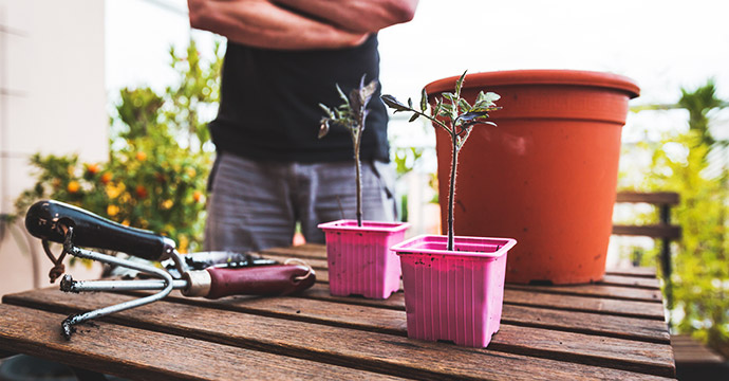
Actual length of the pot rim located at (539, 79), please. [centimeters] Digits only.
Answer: 22.8
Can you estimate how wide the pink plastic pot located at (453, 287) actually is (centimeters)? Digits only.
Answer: 8.8
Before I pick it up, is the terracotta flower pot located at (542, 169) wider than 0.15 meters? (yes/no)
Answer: Yes
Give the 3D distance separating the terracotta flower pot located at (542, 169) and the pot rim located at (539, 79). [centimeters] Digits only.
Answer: 9.8
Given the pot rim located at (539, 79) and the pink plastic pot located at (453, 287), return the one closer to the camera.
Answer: pink plastic pot
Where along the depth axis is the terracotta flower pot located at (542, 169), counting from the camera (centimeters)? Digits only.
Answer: 74.7
